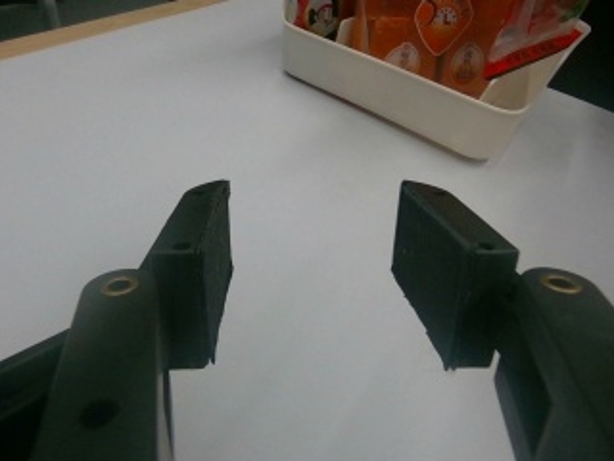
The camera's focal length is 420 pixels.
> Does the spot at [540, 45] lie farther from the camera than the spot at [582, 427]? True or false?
true
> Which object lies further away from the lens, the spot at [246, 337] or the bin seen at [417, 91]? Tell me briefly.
The bin seen at [417, 91] is farther.
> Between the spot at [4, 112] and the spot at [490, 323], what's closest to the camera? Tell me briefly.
The spot at [490, 323], I think.
